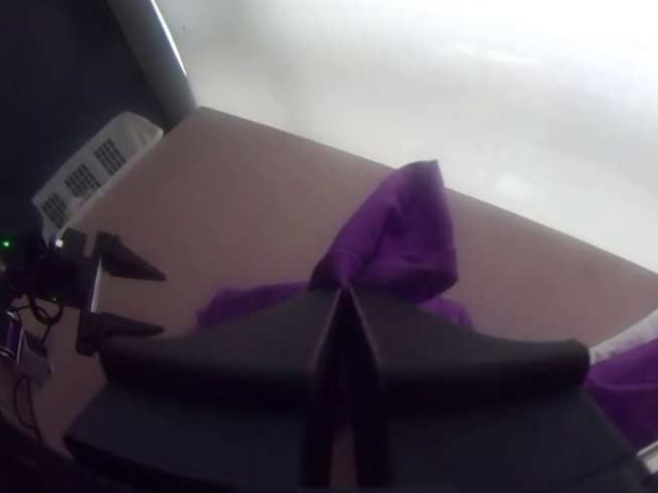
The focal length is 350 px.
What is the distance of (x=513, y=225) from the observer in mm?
418

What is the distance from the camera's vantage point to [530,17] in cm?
30.9

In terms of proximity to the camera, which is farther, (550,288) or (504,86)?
(504,86)

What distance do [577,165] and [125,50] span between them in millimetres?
1807

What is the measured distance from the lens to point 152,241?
0.570m

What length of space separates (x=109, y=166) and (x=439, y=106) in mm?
1078

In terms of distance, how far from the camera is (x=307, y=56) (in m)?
0.623

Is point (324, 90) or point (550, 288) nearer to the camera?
point (550, 288)

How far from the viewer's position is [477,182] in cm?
59.4

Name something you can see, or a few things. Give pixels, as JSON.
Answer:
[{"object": "bunched t-shirt", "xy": [403, 231]}]

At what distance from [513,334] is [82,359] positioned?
0.636 m

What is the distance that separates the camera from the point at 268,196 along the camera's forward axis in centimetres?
56.1

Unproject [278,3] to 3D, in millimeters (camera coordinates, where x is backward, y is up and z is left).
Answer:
(-551, 468, 107)

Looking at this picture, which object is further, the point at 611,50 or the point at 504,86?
the point at 504,86

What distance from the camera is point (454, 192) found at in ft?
1.555

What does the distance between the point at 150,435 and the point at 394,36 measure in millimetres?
573

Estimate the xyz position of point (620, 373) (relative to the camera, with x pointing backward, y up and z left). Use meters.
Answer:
(-0.215, -0.127, -0.256)

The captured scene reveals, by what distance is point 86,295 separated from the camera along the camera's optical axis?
30.7 cm
